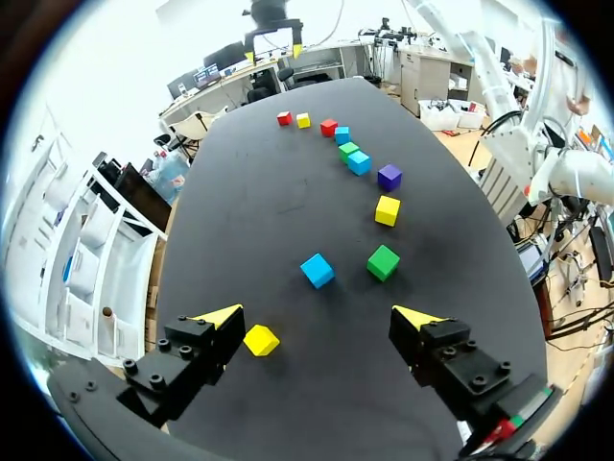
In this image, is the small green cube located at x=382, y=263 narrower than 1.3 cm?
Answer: no
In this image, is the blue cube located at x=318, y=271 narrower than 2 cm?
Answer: no
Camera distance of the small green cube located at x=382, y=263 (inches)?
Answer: 9.5 in
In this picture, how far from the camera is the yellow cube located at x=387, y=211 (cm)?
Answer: 27.7 cm
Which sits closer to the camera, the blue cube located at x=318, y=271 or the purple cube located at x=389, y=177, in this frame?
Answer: the blue cube
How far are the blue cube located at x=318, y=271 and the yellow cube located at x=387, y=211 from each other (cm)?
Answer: 12.8 cm
